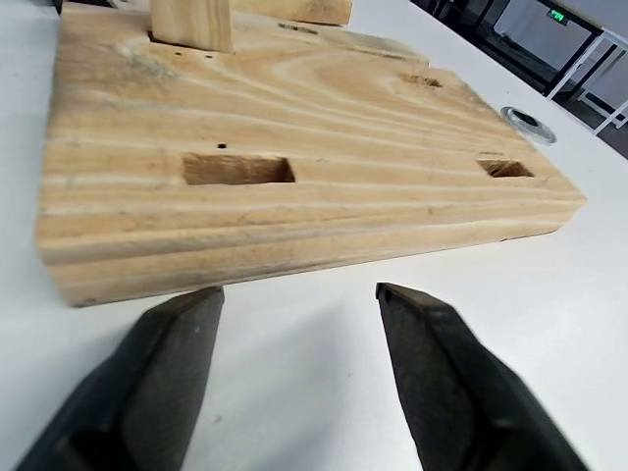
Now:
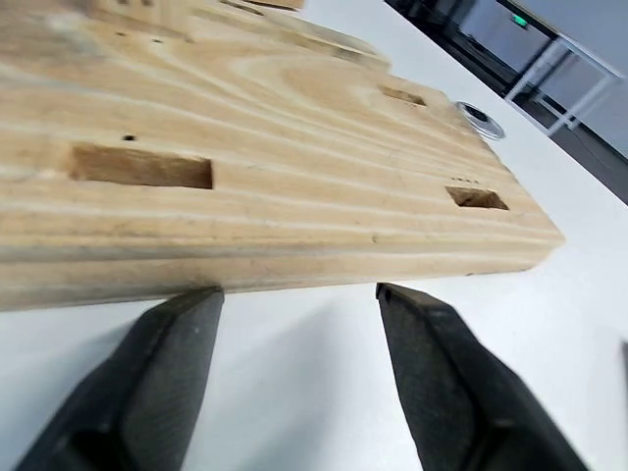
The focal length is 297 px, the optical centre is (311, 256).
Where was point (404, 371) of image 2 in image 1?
on the gripper
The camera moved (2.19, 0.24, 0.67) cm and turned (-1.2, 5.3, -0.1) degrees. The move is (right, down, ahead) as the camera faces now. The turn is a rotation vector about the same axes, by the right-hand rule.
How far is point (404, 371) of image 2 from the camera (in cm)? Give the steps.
In image 1: it moves with the camera, so can't triangulate
Depth by eye ≈ 7.9 cm
